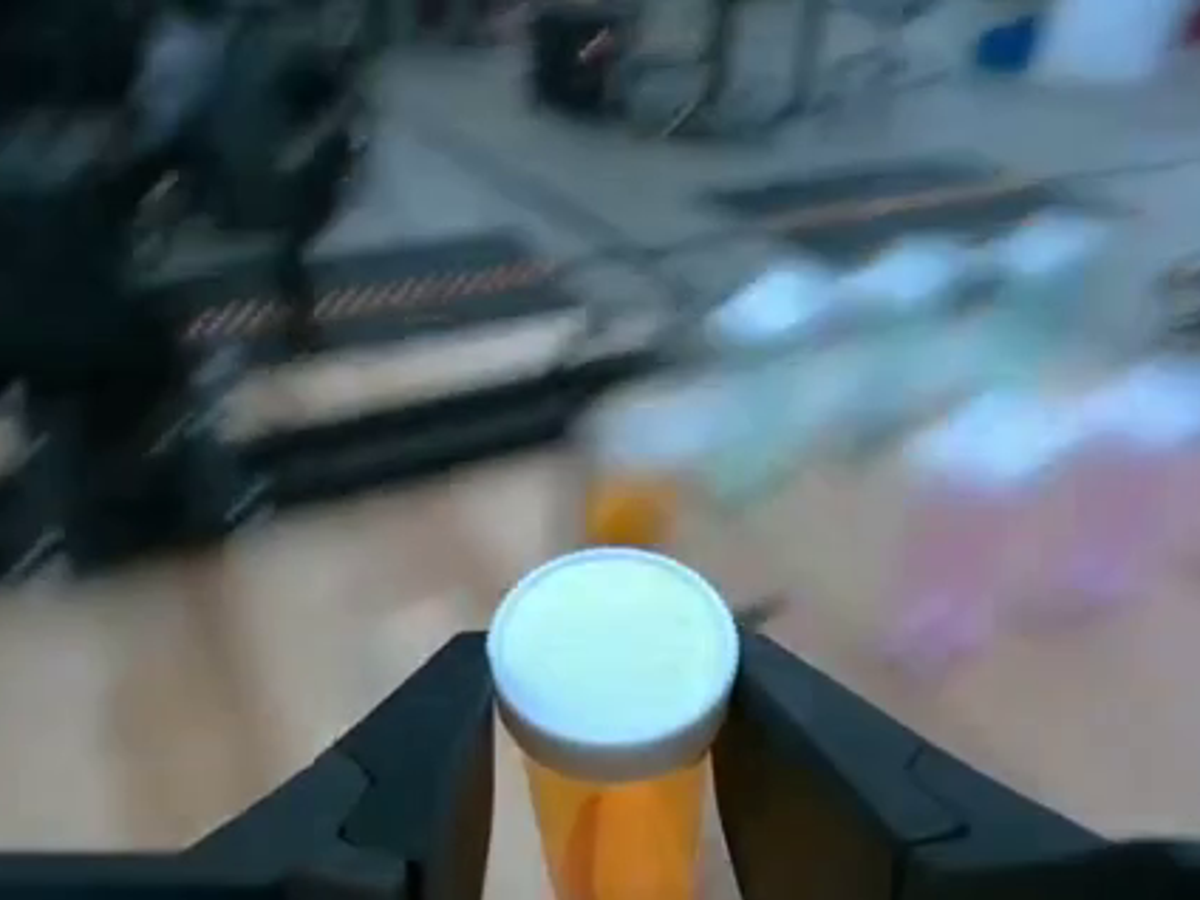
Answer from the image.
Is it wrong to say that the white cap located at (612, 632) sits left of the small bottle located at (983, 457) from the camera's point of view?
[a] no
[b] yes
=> a
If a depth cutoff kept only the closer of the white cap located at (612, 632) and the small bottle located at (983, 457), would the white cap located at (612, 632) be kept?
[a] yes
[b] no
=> a
